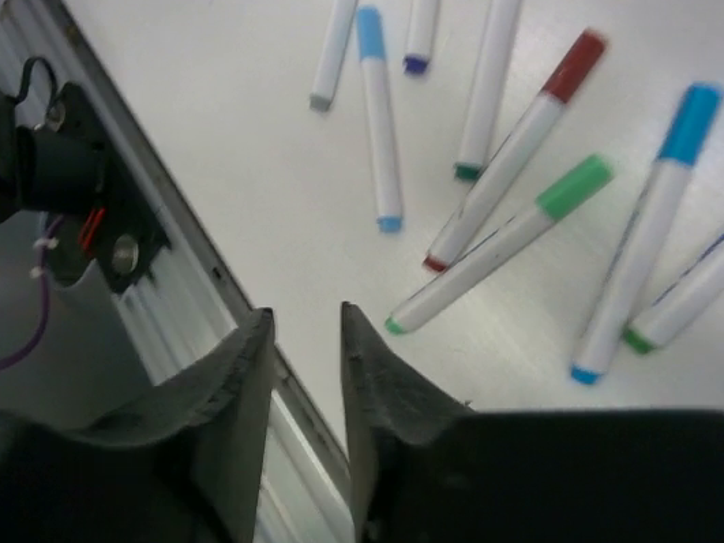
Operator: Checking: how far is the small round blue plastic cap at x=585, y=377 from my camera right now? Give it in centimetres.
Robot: Approximately 21.3 cm.
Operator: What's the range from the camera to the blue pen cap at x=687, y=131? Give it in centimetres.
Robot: It's roughly 19.7 cm from the lens.
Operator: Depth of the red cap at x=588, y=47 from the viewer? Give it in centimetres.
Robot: Around 22.0 cm.
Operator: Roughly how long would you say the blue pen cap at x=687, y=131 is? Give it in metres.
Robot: That's around 0.029 m.
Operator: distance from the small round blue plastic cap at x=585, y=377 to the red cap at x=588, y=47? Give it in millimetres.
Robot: It's about 134 mm.
